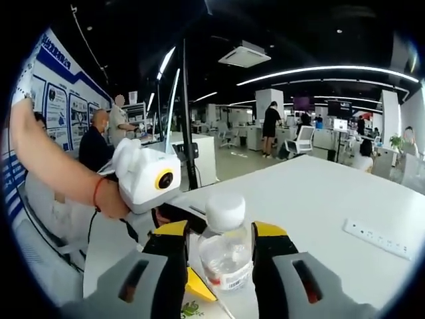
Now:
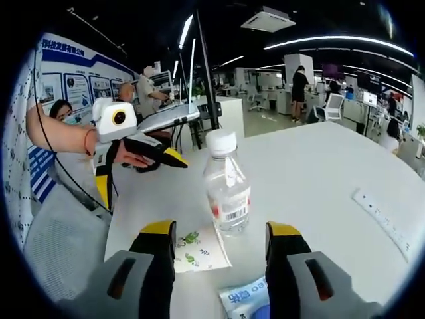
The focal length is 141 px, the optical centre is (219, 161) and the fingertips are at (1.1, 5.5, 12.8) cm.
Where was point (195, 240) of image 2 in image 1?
[196, 312]
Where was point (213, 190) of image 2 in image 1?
[214, 264]
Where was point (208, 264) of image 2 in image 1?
out of view
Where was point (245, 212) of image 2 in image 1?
[247, 277]
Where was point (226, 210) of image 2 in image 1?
[229, 281]
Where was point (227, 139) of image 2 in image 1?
[235, 213]
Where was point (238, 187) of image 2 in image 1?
[241, 261]
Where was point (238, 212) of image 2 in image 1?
[241, 280]
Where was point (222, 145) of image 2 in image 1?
[228, 220]
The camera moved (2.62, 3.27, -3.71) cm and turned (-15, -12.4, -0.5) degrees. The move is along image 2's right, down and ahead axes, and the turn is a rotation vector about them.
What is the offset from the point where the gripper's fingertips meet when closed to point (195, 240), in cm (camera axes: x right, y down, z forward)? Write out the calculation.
Match in image 1: (196, 312)
Lens distortion: too large to triangulate
Estimated depth ≈ 15.9 cm
Right of the camera ≈ -3.1 cm
Down from the camera ≈ 10.2 cm
Offset = (right, down, depth) − fingertips = (-3.1, 10.2, 15.9) − (1.1, 5.5, 12.8) = (-4.2, 4.7, 3.1) cm
Would the fingertips close on that exact spot? no
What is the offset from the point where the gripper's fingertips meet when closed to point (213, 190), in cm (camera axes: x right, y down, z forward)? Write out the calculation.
Match in image 1: (214, 264)
Lens distortion: significant, but it mostly cancels in the depth
With the camera's turn undone = (214, 264) rotated by (15, 12.4, 0.5) degrees = (243, 217)
Disparity in x = 243 − 213 = 30 px
Pixels from centre = 243 − 219 = 24 px
Depth = (focal length × move right − pixels from centre × move ahead) ÷ disparity = (141 × 2.62 − 24 × (-3.71)) ÷ 30 = (369.42 − (-89.04)) ÷ 30 = 458.46 ÷ 30 = 15.3 cm
Right of the camera = (x − centre x) × depth ÷ focal length = (213 − 219) × 15.3 ÷ 141 = -0.7 cm
Down from the camera = (y − centre y) × depth ÷ focal length = (190 − 161) × 15.3 ÷ 141 = 3.1 cm
Offset = (right, down, depth) − fingertips = (-0.7, 3.1, 15.3) − (1.1, 5.5, 12.8) = (-1.8, -2.4, 2.5) cm
Would the fingertips close on that exact spot? no
